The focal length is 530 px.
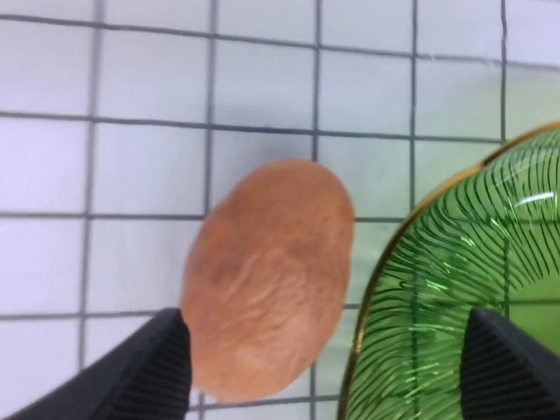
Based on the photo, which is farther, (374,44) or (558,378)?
(374,44)

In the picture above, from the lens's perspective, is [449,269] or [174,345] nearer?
[174,345]

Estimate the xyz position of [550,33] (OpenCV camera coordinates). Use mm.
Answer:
(137, -90, 261)

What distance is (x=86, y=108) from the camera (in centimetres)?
21.8

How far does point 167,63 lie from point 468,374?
17.3 cm

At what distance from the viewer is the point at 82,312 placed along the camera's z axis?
21.0 centimetres

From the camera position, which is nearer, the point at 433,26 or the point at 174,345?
the point at 174,345

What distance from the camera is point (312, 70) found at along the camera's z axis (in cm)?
23.4

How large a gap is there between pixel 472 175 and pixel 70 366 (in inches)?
7.40

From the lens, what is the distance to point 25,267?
20.8 centimetres

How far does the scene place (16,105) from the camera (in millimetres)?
214

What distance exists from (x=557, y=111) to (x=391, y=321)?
138mm

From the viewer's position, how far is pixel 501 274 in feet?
0.80

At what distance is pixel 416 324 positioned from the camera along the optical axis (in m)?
0.23

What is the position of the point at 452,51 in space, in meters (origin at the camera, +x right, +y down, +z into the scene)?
(0.082, -0.076, 0.249)

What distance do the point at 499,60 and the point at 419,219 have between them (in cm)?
9.2

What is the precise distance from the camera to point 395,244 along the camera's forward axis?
0.23m

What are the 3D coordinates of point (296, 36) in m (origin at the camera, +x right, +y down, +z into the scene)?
(0.007, -0.076, 0.233)

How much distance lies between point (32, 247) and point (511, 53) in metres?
0.23

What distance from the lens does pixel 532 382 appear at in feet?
0.27

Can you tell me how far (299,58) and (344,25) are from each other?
0.03m
